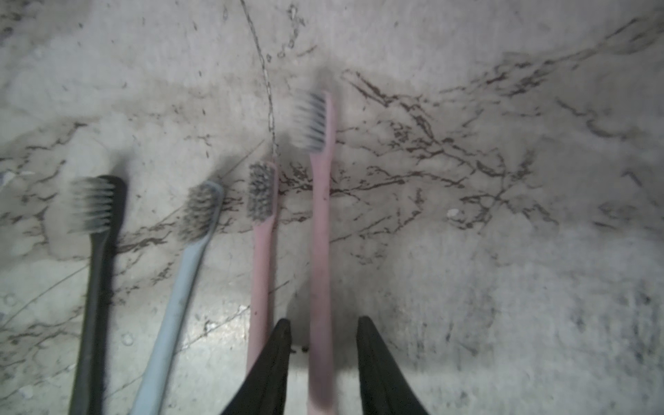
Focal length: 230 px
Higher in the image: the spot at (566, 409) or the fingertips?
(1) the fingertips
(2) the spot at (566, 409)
1
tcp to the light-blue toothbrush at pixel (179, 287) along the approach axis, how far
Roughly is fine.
9 mm
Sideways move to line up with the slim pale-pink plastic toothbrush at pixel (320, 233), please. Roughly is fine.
left 2 mm
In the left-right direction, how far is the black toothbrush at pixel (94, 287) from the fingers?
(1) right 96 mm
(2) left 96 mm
2
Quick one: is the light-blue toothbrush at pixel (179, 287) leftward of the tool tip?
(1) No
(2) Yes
2
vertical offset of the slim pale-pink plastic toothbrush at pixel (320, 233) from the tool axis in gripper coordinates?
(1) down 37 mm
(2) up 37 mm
2
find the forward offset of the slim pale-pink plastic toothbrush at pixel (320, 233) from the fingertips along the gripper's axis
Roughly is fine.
13 mm
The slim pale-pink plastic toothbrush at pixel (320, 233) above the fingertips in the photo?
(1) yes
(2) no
1
